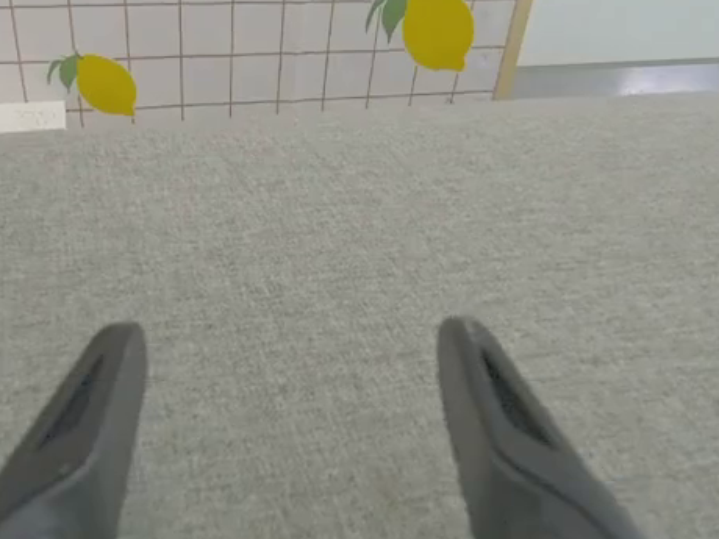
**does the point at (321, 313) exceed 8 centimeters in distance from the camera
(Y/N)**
Y

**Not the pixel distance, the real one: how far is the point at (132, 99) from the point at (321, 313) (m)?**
0.608 meters

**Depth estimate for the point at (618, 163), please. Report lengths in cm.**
28.0 centimeters

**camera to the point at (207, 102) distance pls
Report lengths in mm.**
763 millimeters

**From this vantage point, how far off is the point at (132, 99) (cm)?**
73.2 centimeters

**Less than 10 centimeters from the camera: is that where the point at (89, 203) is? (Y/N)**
N

